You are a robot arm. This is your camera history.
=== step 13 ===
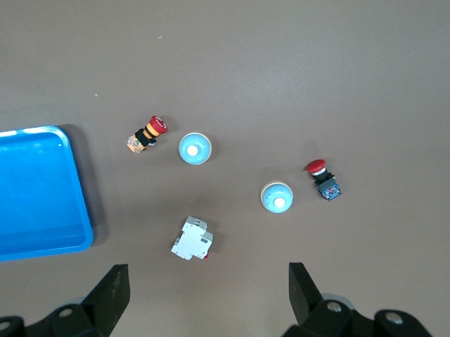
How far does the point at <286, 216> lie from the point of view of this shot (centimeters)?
57.0
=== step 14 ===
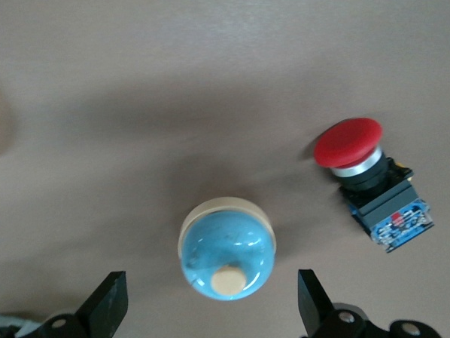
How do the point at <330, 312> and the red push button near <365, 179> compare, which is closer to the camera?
point at <330, 312>
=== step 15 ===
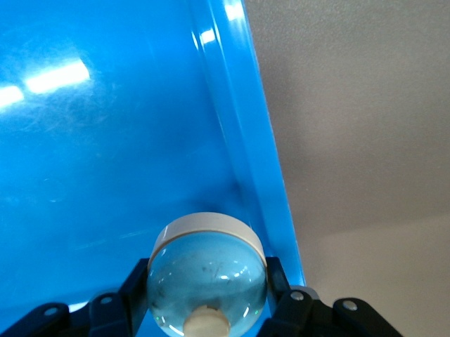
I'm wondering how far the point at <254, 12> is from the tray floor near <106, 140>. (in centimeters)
10.6
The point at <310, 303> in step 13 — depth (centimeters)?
11.3
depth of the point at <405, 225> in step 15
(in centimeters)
18.3
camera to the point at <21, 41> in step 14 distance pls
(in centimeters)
15.5
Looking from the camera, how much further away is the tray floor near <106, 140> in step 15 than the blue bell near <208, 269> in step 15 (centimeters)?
4.3
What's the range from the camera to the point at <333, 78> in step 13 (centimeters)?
50.9
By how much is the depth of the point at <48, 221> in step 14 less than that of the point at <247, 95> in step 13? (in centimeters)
32.9
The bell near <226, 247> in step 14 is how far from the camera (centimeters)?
16.4
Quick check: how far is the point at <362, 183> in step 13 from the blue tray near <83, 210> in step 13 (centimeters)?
56.7
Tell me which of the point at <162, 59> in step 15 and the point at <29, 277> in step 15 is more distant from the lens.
point at <29, 277> in step 15
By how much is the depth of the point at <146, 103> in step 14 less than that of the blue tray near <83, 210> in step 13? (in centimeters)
37.6
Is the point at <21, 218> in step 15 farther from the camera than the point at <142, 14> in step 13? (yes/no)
No
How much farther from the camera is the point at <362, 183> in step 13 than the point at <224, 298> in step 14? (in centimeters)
37.5
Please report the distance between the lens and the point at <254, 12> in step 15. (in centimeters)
13.4
